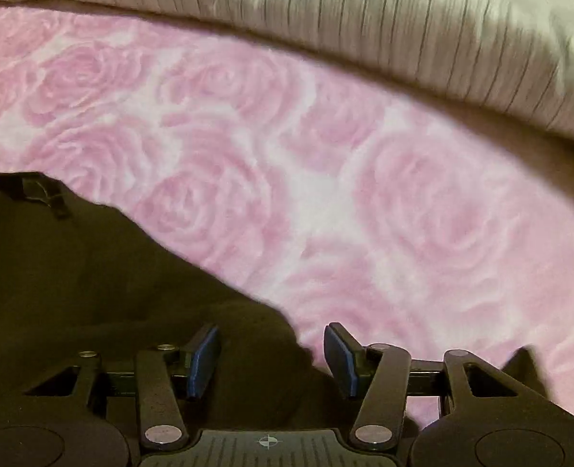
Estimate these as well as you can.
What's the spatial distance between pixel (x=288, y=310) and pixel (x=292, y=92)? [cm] Approx. 17.8cm
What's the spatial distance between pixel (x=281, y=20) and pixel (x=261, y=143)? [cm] Approx. 14.1cm
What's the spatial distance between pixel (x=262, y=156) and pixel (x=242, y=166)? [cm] Approx. 1.6cm
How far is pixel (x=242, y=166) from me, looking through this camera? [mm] Approx. 227mm
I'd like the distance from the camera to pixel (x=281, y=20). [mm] Approx. 280mm
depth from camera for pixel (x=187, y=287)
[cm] Approx. 14.8cm
